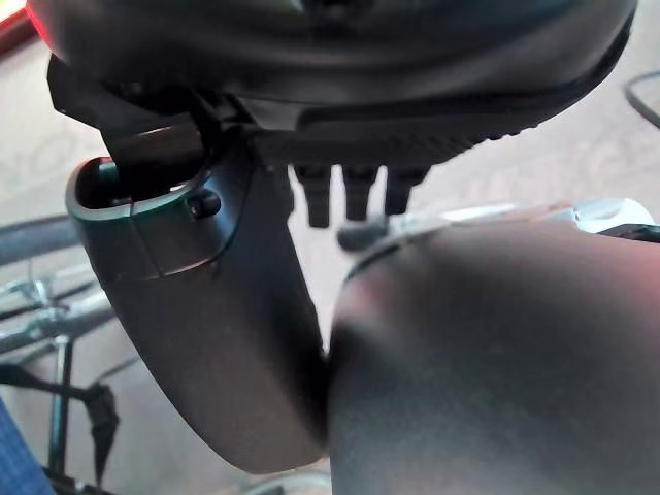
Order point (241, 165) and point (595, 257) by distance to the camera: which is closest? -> Point (241, 165)
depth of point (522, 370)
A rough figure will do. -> 7 cm
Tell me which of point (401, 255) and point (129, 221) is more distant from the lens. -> Point (401, 255)
